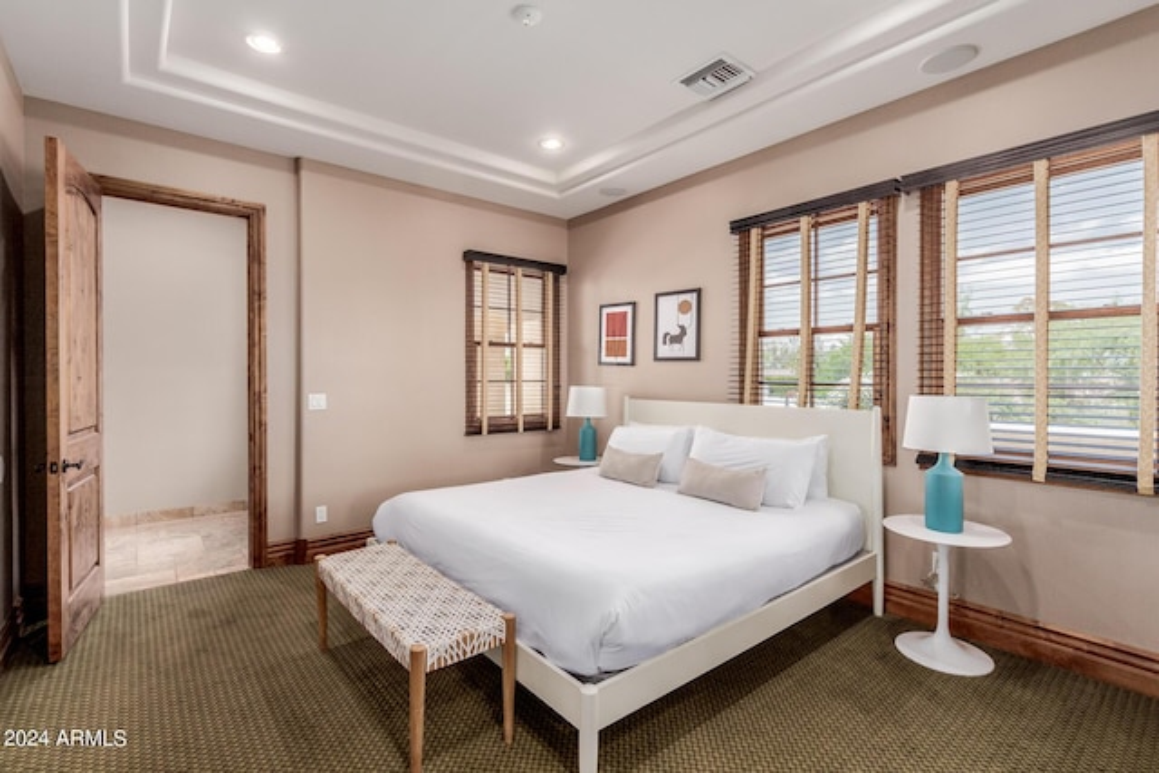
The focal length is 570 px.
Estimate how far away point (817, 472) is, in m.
3.201
